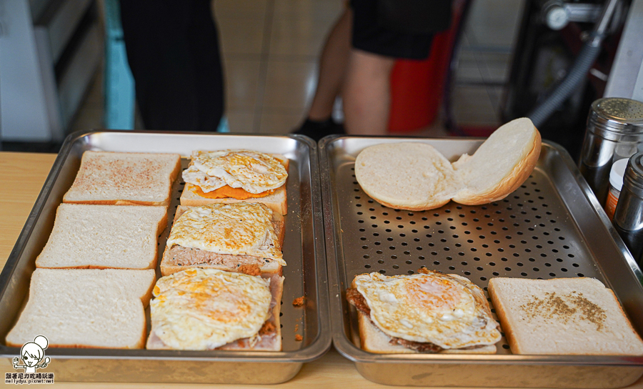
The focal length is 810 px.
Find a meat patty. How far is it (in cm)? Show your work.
Pixel: (208, 257)
Opposite edges: (166, 254), (264, 262)
Size in pixels = sqrt((264 - 166)^2 + (262 - 254)^2) = 98 px
Physical size ≈ 8.6 cm
Distance from the camera = focal length * physical size / size in pixels = 810 * 8.6 / 98 = 71.1 cm
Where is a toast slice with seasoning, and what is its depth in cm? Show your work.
Pixel: (124, 178)
Opposite edges: (71, 185), (177, 174)
Size in pixels = sqrt((177 - 71)^2 + (185 - 174)^2) = 107 px
Physical size ≈ 10.6 cm
Distance from the camera = focal length * physical size / size in pixels = 810 * 10.6 / 107 = 80.2 cm
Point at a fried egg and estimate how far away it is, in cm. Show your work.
Pixel: (430, 308)
Opposite edges: (357, 289), (497, 325)
Size in pixels = sqrt((497 - 357)^2 + (325 - 289)^2) = 145 px
Physical size ≈ 11.8 cm
Distance from the camera = focal length * physical size / size in pixels = 810 * 11.8 / 145 = 65.9 cm
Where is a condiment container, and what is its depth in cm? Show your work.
Pixel: (615, 186)
Opposite edges: (609, 219), (623, 158)
Size in pixels = sqrt((623 - 609)^2 + (219 - 158)^2) = 63 px
Physical size ≈ 5.8 cm
Distance from the camera = focal length * physical size / size in pixels = 810 * 5.8 / 63 = 74.6 cm
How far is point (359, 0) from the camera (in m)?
1.107
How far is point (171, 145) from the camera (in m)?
0.856
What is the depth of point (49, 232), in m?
0.746
